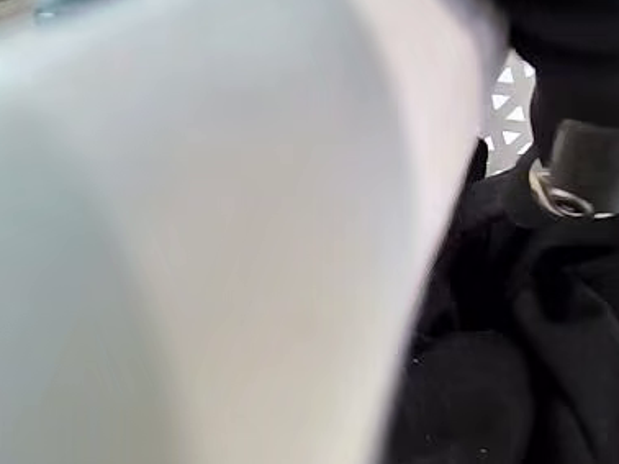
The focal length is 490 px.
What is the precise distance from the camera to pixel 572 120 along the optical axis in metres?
0.078

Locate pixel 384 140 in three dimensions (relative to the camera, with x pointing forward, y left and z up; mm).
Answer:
(63, -10, 12)

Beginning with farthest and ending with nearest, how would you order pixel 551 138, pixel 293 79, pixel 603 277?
pixel 603 277
pixel 551 138
pixel 293 79

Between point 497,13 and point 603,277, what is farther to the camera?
point 603,277

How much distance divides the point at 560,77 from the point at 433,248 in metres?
0.032

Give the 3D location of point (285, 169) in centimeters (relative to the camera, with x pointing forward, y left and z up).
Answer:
(6.1, 0.3, 0.8)

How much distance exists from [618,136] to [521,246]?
1.73 inches

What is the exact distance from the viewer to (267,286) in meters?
0.064

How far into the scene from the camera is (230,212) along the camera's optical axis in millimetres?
63

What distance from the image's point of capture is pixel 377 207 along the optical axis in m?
0.065

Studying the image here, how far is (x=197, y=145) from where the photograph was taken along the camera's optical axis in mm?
60

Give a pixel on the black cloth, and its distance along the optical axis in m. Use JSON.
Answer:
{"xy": [555, 418], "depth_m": 0.113}

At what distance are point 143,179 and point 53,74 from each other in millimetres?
16

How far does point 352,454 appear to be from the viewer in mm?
69

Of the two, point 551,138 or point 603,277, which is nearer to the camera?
point 551,138

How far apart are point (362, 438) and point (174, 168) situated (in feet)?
0.144

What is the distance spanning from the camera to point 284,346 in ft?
0.208

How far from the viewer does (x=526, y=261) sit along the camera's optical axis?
0.398 ft
